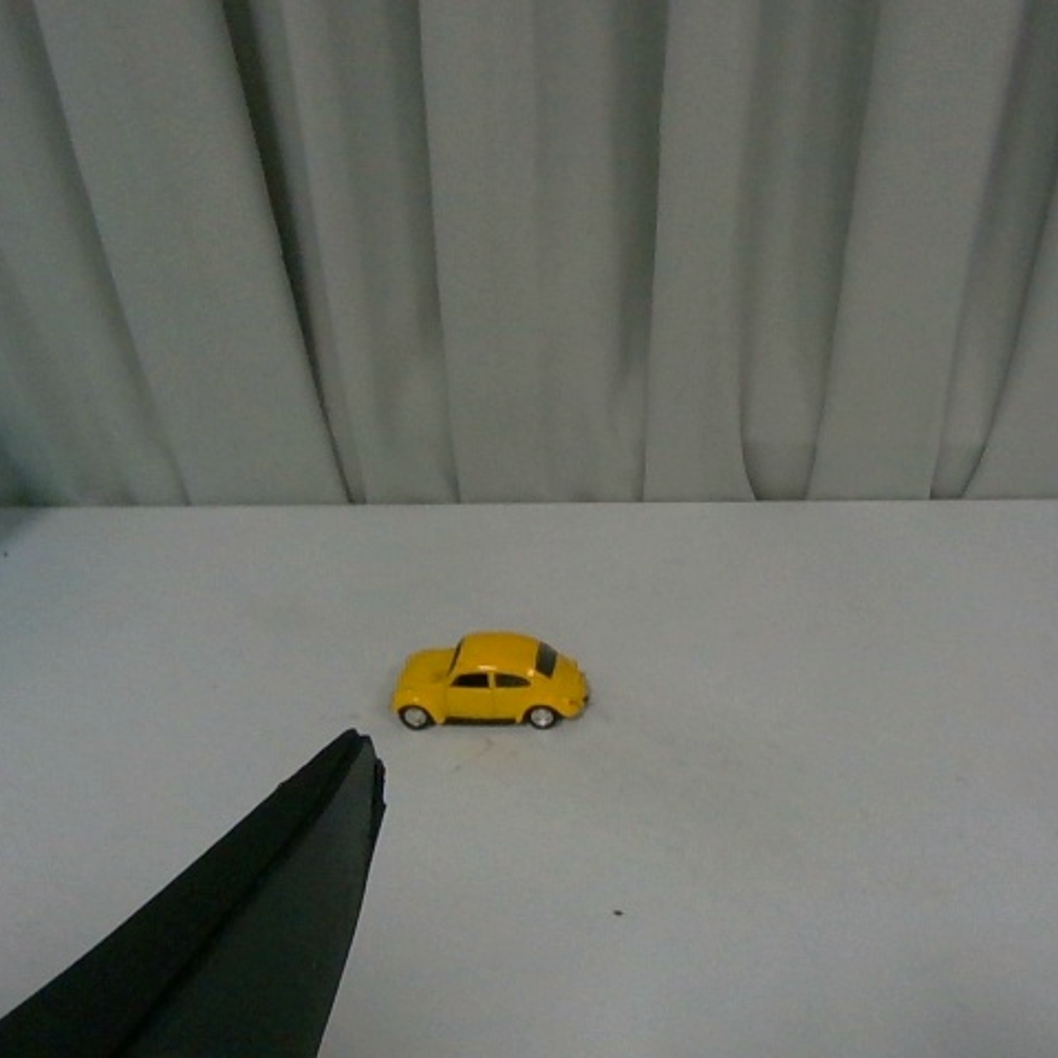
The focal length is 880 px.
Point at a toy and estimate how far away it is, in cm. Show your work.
Pixel: (501, 677)
Edge pixels: (400, 681), (585, 681)
Size in the image = 585 − 400 = 185 px
Real size ≈ 9.8 cm
Distance = focal length × real size ÷ size in the image = 880 × 9.8 ÷ 185 = 46.6 cm
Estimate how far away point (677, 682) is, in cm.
51.9
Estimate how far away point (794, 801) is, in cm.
43.7
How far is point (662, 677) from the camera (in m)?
0.52
